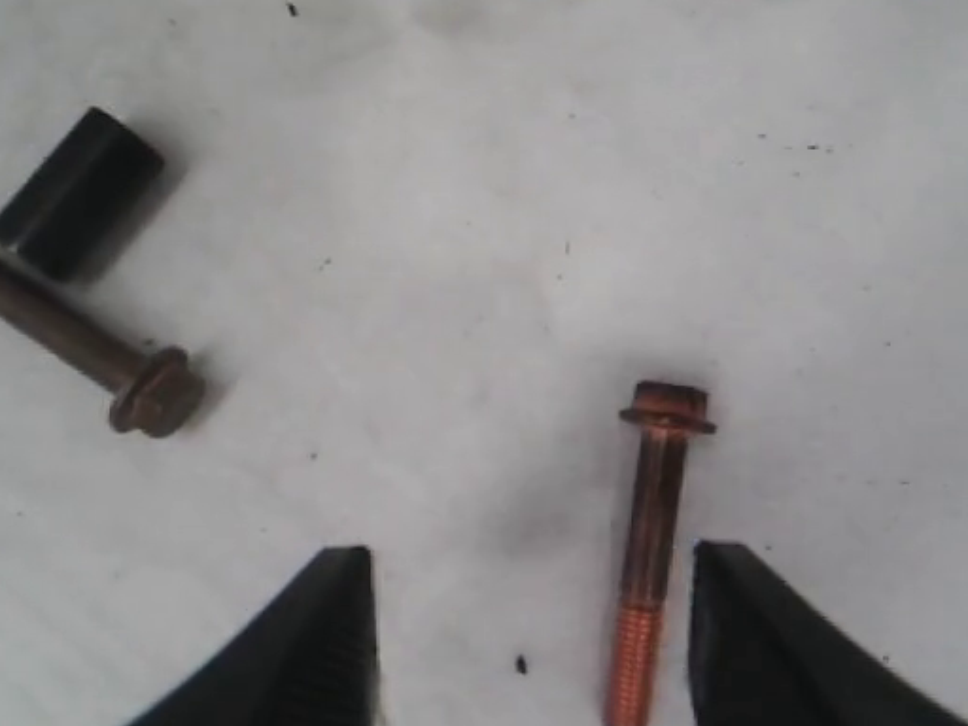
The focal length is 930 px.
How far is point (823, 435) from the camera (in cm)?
20.7
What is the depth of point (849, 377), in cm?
20.8
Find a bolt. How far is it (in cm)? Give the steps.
Location: (656, 551)
Opposite edges: (649, 713), (669, 385)
Apparent span = sqrt((669 - 649)^2 + (713 - 385)^2) = 329 px
True span ≈ 6.9 cm
Distance = focal length * true span / apparent span = 930 * 6.9 / 329 = 19.5 cm
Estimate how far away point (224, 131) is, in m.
0.201
